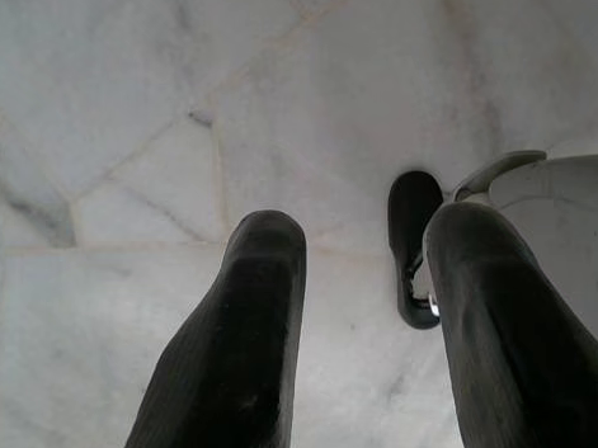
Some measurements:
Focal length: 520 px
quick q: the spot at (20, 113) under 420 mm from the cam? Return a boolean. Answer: False
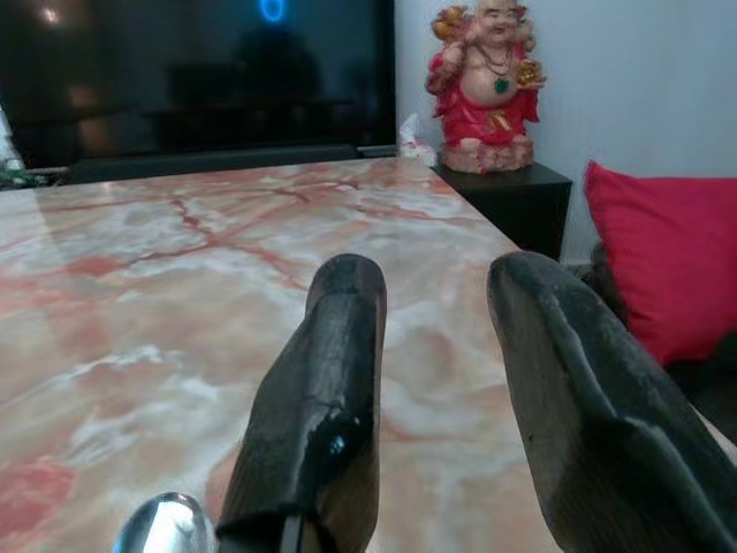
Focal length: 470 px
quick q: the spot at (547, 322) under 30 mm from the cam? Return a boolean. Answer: False
